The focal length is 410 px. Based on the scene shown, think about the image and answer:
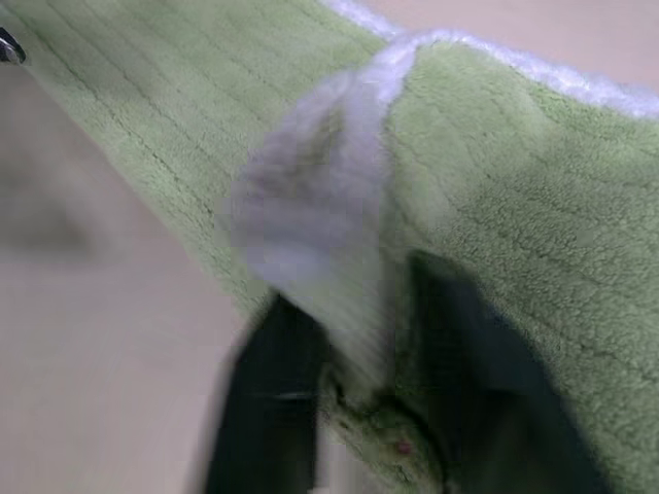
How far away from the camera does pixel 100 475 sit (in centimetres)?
9.6

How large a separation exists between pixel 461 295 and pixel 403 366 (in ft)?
0.061

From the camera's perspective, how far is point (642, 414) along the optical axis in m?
0.070

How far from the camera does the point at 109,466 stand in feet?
0.319

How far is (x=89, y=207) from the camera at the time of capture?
129mm

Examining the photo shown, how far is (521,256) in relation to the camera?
0.302 feet

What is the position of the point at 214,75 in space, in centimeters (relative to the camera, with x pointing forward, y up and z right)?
(13.6, 5.7, -3.7)

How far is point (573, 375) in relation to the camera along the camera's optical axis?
0.075m

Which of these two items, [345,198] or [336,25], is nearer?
[345,198]

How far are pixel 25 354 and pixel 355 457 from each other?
9.5cm

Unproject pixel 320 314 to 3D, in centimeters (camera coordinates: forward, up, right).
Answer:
(7.6, -1.3, -0.1)

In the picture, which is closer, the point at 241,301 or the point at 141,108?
the point at 241,301

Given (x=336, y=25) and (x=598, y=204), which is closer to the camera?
(x=598, y=204)

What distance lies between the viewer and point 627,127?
108 mm

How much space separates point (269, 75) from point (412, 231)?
0.249 feet

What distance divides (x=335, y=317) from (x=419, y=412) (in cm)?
2.3

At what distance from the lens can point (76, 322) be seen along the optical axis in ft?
0.375

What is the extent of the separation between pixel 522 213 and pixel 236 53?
0.108m

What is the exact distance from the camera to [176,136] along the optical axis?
0.123m

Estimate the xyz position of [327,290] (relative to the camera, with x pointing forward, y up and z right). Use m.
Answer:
(0.078, -0.009, 0.001)
